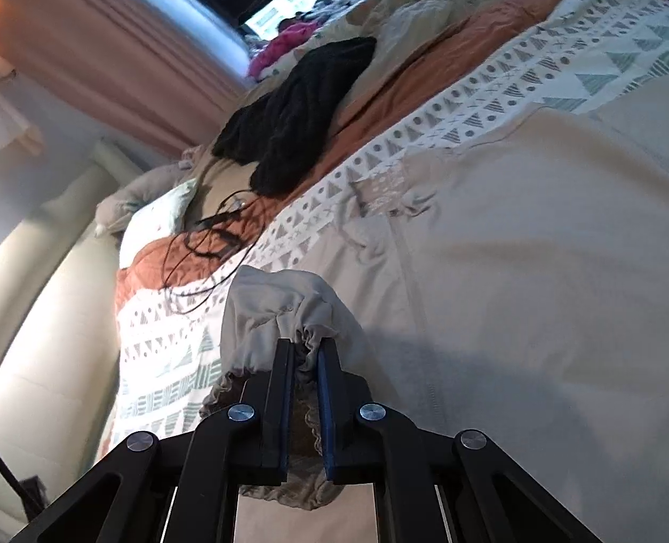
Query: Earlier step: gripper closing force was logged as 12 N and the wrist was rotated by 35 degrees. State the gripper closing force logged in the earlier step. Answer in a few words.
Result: 12 N
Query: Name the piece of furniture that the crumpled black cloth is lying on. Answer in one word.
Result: Bed
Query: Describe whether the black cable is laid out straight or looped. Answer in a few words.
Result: Loosely looped
Query: For this image, determine the depth of the spot at (155, 142). Use inches. Digits only.
Result: 52.3
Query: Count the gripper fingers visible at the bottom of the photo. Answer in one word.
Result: Two
